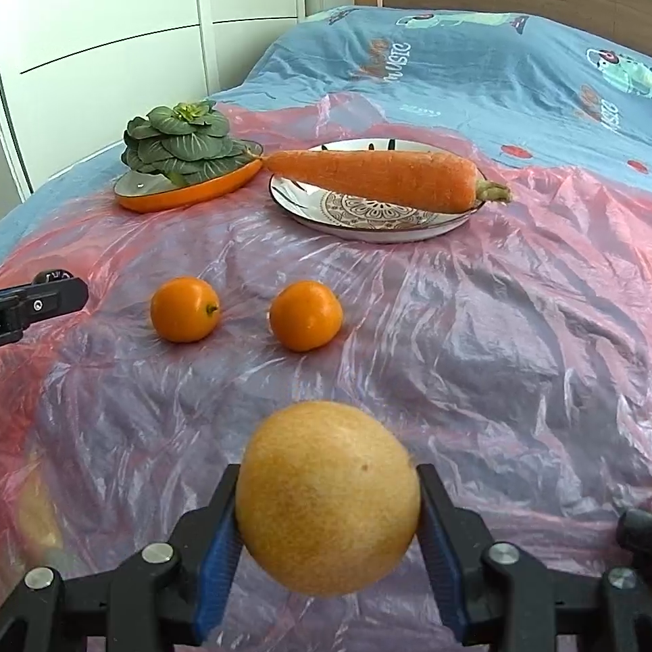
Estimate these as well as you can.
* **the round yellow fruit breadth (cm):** 4.5
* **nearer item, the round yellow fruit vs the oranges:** round yellow fruit
